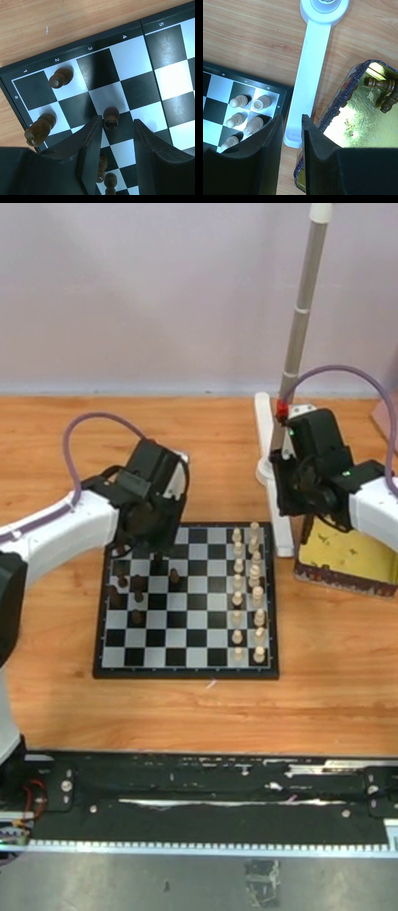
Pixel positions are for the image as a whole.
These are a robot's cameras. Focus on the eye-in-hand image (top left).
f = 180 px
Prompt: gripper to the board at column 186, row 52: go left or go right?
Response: Right.

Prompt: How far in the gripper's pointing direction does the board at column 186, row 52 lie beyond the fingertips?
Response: Approximately 0.053 m.

